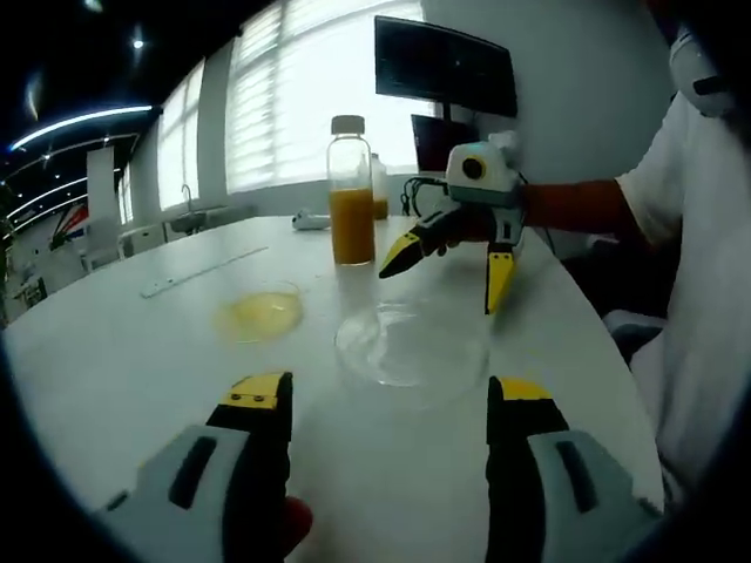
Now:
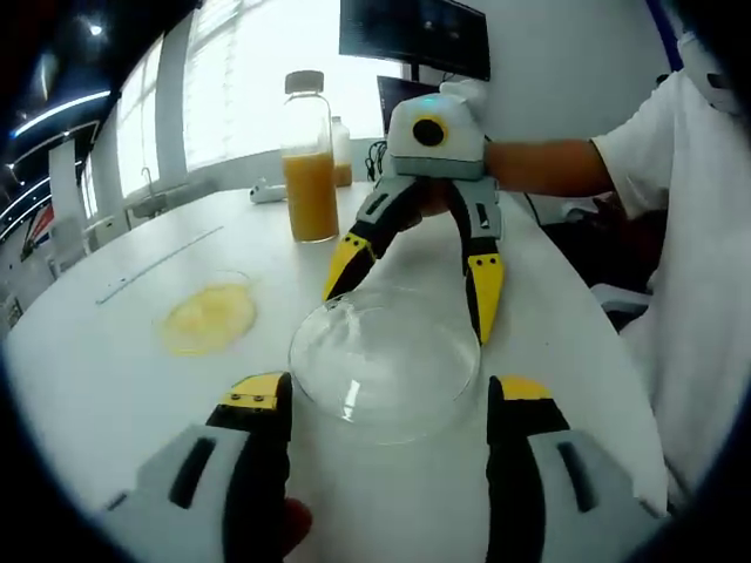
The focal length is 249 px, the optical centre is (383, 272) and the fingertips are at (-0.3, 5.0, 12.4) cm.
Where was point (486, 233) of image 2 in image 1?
[506, 241]
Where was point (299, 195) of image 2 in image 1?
[342, 223]
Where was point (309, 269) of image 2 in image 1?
[349, 286]
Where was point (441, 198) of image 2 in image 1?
[478, 224]
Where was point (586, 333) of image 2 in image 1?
[585, 341]
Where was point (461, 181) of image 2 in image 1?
[497, 207]
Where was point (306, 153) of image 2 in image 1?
[349, 187]
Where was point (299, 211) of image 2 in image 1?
[341, 237]
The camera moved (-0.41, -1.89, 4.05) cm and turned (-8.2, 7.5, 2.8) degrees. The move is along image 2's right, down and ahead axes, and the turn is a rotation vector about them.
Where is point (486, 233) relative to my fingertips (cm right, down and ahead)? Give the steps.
In image 1: (506, 241)
Lens distortion: too large to triangulate
Depth: about 16.6 cm
Right of the camera: about 7.3 cm
Down from the camera: about -2.7 cm
Offset = (right, down, depth) - fingertips = (7.3, -2.7, 16.6) - (-0.3, 5.0, 12.4) = (7.6, -7.7, 4.2) cm
Between the fingers? no
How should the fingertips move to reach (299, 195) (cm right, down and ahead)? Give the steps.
In image 1: (342, 223)
Lens distortion: too large to triangulate
Depth: about 28.3 cm
Right of the camera: about -10.3 cm
Down from the camera: about -9.4 cm
Offset = (right, down, depth) - fingertips = (-10.3, -9.4, 28.3) - (-0.3, 5.0, 12.4) = (-10.0, -14.4, 15.9) cm
Between the fingers? no
